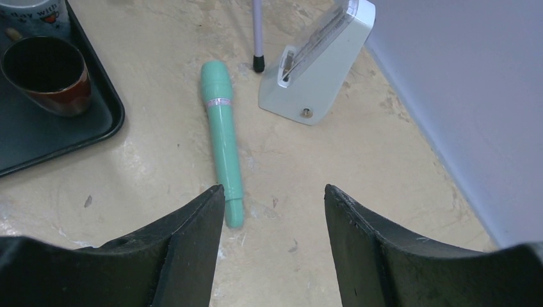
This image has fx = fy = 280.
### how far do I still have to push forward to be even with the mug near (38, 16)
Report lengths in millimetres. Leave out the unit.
233

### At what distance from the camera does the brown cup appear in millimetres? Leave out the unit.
305

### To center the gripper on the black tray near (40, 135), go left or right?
left

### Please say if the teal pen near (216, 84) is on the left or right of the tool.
left

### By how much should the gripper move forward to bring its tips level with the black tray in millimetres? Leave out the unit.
163

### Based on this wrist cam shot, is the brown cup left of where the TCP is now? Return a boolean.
true

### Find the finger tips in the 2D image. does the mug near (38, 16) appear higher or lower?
higher

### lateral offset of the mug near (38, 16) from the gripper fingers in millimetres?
left 255

